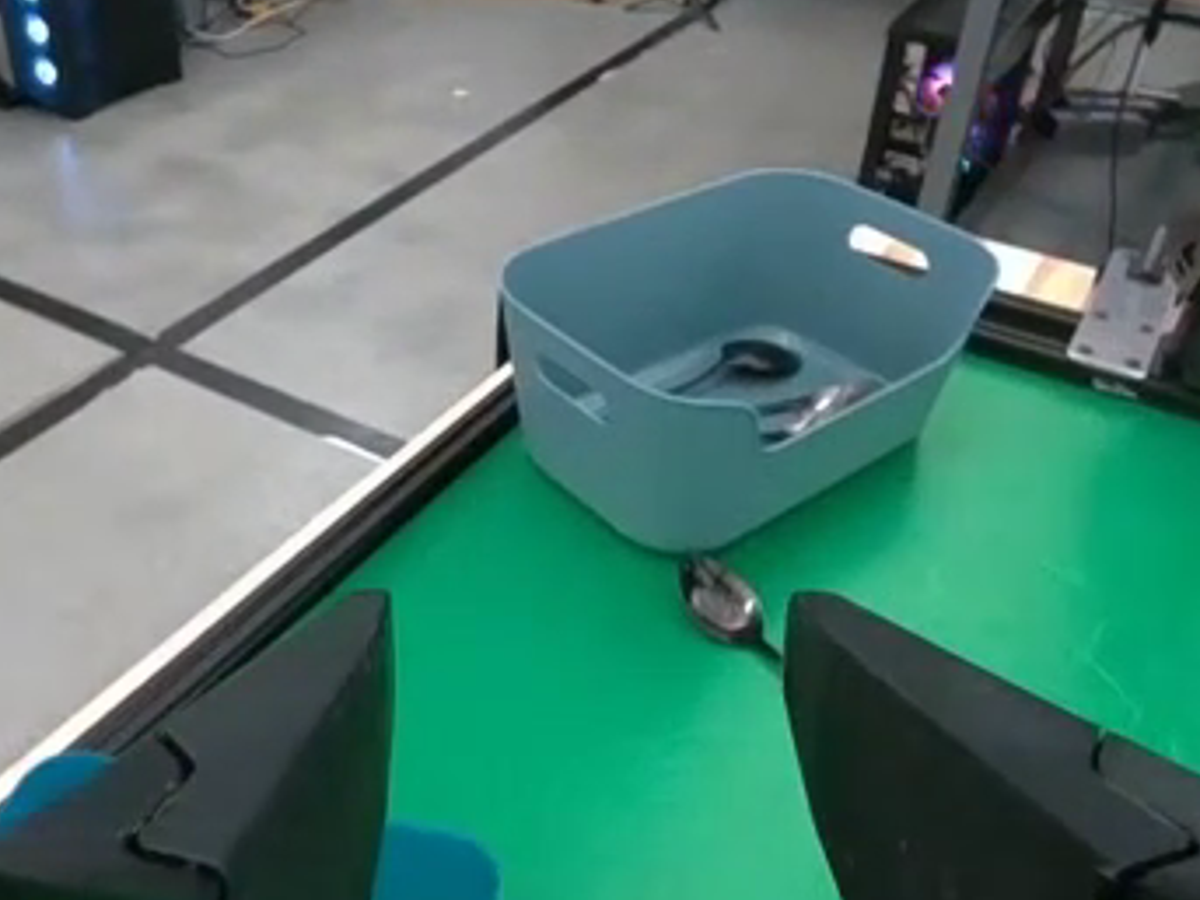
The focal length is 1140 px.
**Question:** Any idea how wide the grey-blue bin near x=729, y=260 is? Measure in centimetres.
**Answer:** 29.2 cm

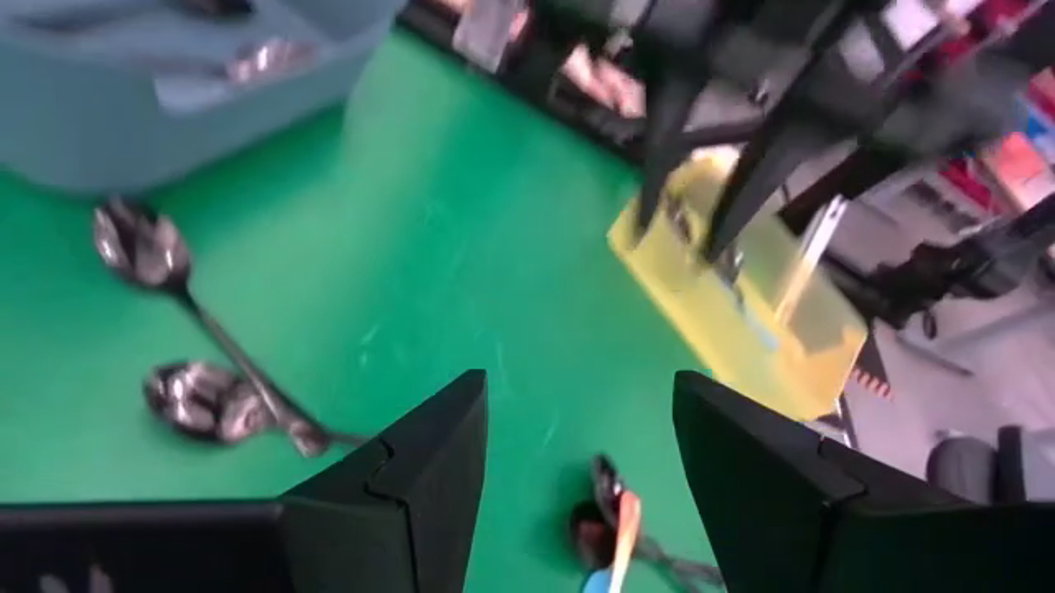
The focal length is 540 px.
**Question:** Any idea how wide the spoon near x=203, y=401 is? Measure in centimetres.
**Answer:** 3.6 cm

